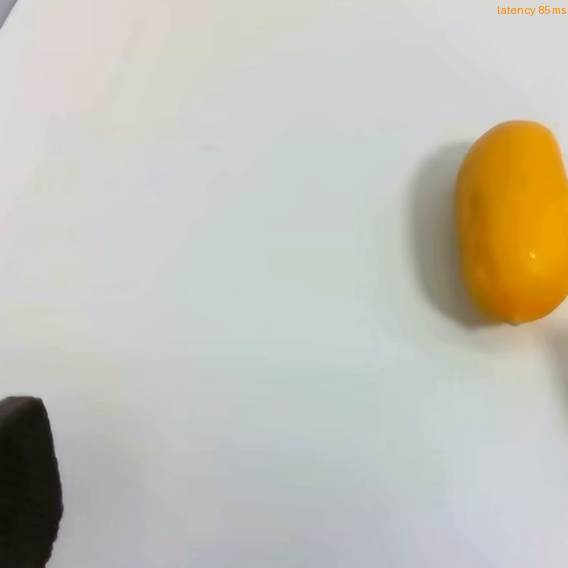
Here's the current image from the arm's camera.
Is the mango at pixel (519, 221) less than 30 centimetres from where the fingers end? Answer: Yep
